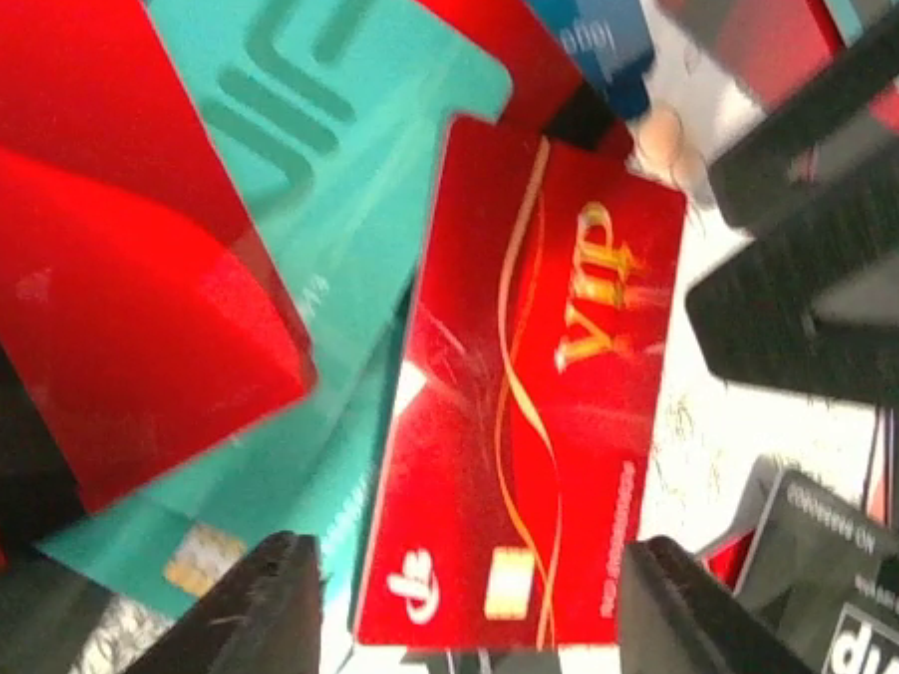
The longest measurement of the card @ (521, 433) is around 0.09 m.
